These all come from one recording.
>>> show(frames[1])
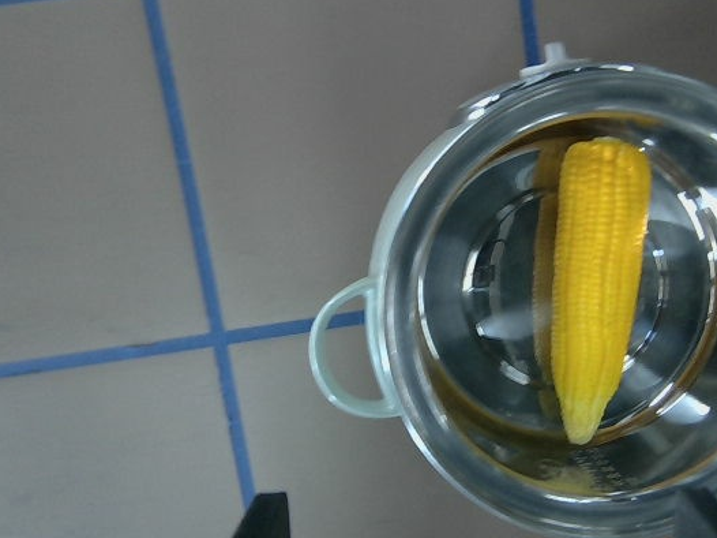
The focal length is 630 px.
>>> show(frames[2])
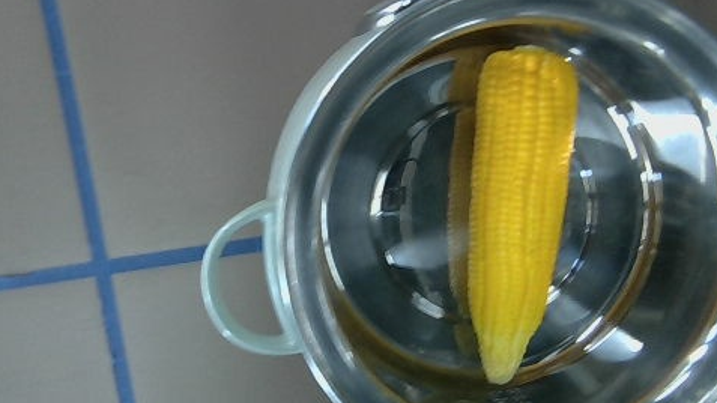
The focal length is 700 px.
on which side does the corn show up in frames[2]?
right
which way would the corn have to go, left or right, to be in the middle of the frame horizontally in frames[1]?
left
